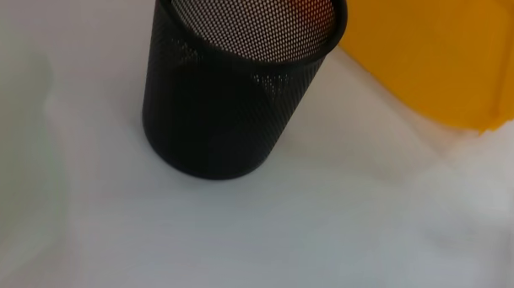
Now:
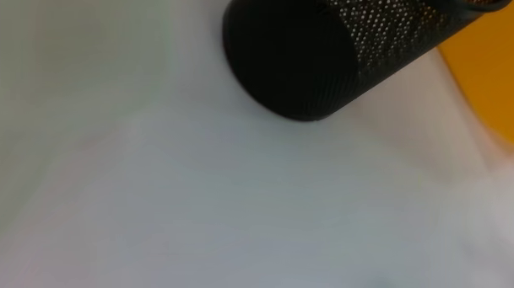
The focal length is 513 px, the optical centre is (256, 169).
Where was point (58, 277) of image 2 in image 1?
out of view
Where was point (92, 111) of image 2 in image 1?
[45, 235]
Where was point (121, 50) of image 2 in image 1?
[59, 175]
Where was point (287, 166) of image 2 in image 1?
[233, 221]
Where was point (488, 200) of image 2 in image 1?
[446, 185]
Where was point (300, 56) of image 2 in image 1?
[201, 132]
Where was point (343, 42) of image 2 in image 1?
[223, 113]
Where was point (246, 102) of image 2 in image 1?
[181, 178]
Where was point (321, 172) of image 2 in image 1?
[268, 215]
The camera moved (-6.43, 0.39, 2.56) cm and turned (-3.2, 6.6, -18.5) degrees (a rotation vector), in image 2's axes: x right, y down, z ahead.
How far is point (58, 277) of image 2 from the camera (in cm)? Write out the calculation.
Same point in image 1: out of view, so can't triangulate
Depth by eye ≈ 18.4 cm
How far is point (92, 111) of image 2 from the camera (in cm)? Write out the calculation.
Same point in image 1: (45, 235)
Lens distortion: small
With the camera's turn undone = (45, 235) rotated by (3.2, -6.6, 18.5) degrees = (-33, 126)
Disparity in x = -33 - 92 = -125 px
Pixels from centre = -33 - 256 = -289 px
Depth = (focal length · move right - pixels from centre · move ahead) / disparity = (513 · (-6.43) - (-289) · 2.56) / (-125) = (-3298.59 - (-739.84)) / (-125) = -2558.75 / (-125) = 20.5 cm
